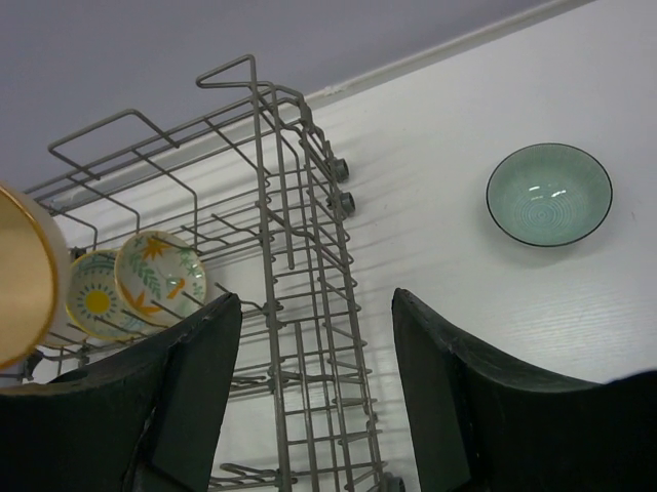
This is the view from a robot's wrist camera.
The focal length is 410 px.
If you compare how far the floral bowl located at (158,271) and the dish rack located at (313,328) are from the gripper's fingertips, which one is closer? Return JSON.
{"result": "dish rack"}
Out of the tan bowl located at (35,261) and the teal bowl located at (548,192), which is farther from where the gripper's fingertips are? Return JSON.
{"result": "teal bowl"}
